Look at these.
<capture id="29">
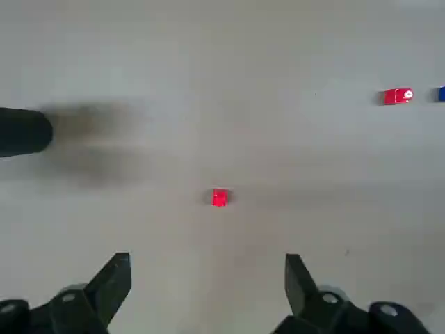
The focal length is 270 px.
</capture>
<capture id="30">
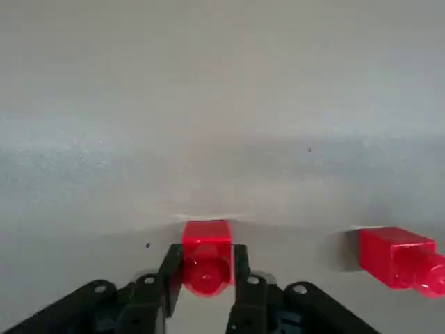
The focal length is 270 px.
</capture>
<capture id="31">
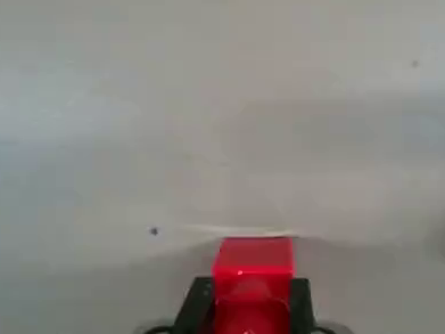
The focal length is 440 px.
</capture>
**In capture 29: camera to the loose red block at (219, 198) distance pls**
23.4 in from the camera.

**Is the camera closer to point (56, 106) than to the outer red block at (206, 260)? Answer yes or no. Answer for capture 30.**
No

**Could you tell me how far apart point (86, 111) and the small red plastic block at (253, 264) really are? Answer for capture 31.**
About 4.1 in, straight-line.

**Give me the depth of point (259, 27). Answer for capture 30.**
Maybe 7.9 in.

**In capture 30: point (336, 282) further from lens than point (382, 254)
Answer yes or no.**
Yes

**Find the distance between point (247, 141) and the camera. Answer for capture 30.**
About 8.0 in.

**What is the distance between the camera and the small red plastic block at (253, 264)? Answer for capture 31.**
6.0 in from the camera.

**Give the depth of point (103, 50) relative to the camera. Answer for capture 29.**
Approximately 23.1 in.

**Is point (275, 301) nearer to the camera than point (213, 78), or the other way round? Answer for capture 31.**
Point (275, 301) is nearer.

